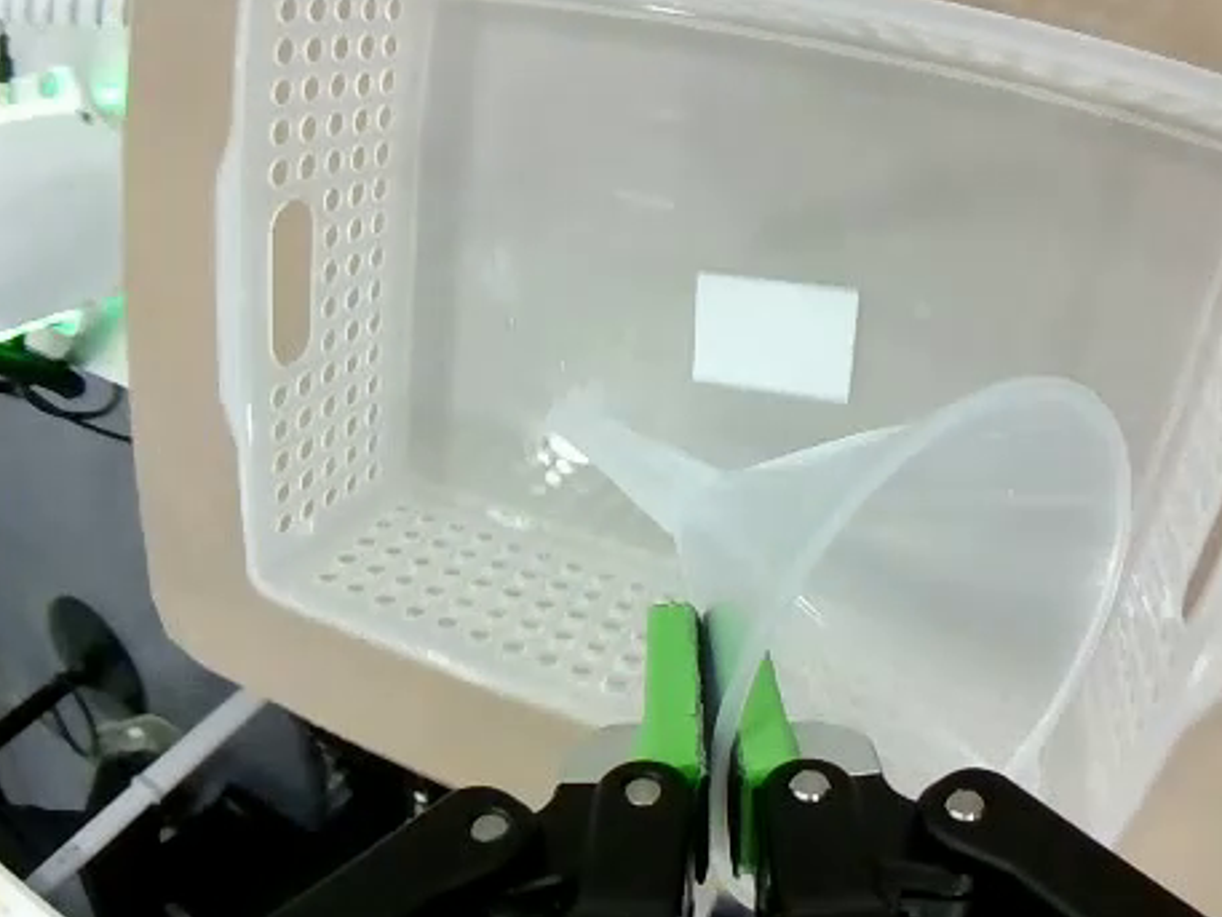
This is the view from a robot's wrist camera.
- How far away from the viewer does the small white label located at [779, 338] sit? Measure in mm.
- 298mm
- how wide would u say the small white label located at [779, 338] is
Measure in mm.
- 36mm
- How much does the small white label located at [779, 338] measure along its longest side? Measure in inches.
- 2.0in
